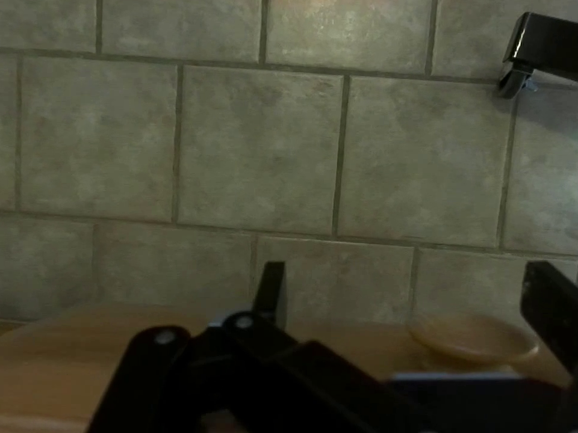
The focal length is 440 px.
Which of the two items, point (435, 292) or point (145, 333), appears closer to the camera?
point (145, 333)

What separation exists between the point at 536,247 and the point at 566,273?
74mm

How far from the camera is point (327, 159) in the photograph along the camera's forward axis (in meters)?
0.789

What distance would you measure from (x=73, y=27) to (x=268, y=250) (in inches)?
21.05

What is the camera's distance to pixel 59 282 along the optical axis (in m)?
0.882

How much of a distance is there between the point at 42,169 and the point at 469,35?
31.85 inches

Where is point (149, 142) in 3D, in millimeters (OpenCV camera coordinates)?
(-254, -136, 833)

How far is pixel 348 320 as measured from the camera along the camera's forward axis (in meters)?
0.814

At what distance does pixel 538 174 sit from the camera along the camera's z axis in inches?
29.40

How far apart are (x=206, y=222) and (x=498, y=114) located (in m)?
0.557

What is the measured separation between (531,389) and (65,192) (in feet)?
2.976

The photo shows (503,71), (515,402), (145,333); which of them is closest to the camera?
(515,402)

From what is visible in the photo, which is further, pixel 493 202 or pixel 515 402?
pixel 493 202

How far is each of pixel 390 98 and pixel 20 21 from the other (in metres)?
0.683

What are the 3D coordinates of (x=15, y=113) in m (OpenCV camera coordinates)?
(-0.502, -0.191, 0.863)

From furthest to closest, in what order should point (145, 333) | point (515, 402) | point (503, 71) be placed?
point (503, 71)
point (145, 333)
point (515, 402)

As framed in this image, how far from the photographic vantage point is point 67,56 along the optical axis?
0.840 metres

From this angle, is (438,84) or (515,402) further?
(438,84)

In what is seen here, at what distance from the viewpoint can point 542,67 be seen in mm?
648

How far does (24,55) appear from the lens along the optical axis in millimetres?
851

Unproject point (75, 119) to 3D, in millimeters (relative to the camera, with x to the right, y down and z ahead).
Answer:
(-389, -178, 848)

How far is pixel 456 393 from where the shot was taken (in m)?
0.088

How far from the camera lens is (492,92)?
0.744 meters
